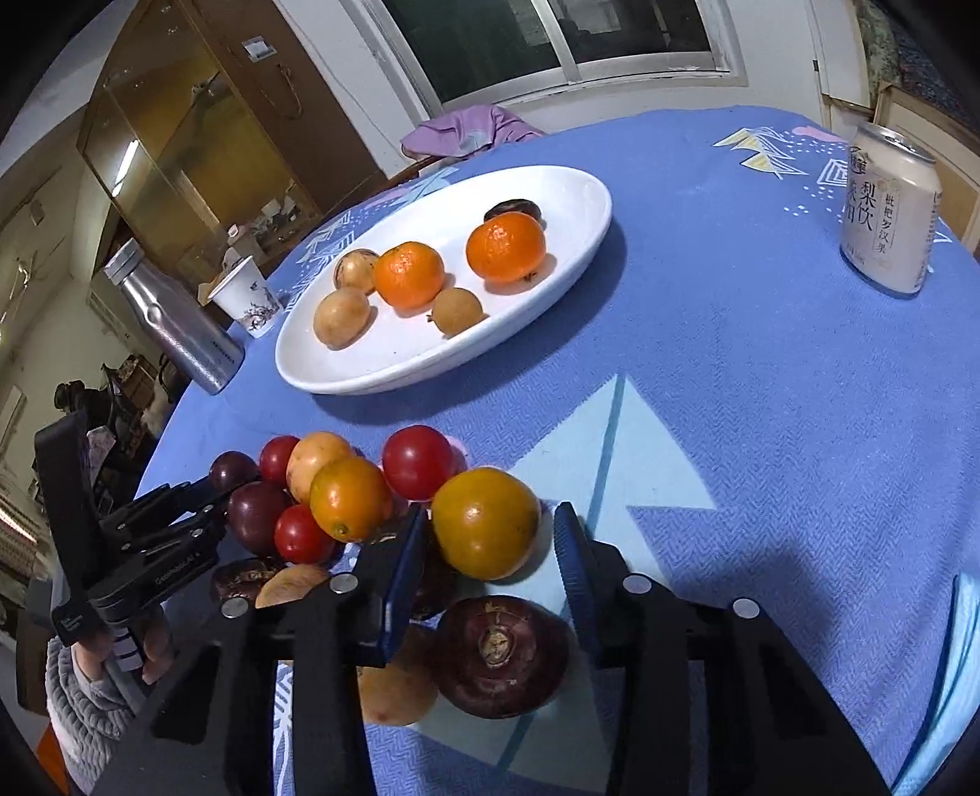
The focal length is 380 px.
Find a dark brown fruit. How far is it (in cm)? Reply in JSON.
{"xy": [501, 651], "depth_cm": 9.7}
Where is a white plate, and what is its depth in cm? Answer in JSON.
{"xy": [321, 371], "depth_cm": 23.2}
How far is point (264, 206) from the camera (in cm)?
127.4
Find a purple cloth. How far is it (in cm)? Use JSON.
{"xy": [467, 131], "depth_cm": 83.8}
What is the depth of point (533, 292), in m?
0.155
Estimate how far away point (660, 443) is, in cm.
13.6
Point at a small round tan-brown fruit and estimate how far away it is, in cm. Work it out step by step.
Position in the image: (457, 310)
Edge pixels: (431, 321), (477, 297)
Size in pixels = sqrt((477 - 431)**2 + (321 - 297)**2) = 52 px
Physical size ~ 2.6 cm
Depth = focal length * physical size / size in pixels = 380 * 2.6 / 52 = 19.0 cm
